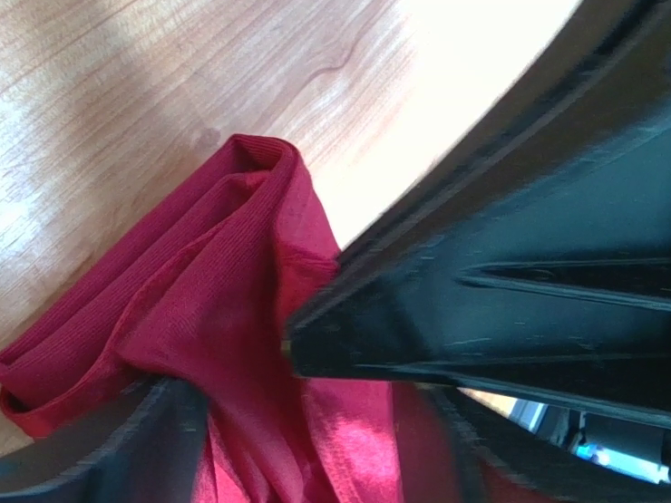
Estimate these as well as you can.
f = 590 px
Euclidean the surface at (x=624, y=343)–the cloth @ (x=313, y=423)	2.6 in
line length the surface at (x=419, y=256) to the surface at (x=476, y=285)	0.5 in
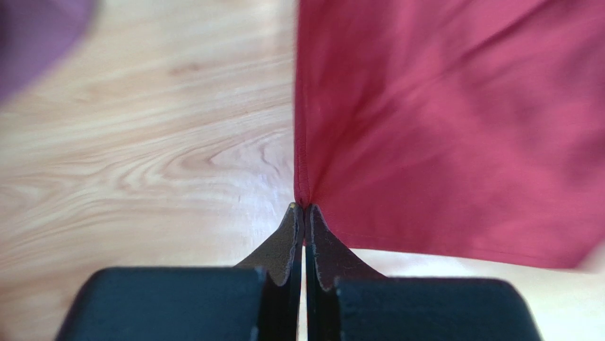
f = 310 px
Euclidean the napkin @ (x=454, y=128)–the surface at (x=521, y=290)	5.3 in
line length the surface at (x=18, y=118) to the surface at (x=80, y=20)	3.6 in
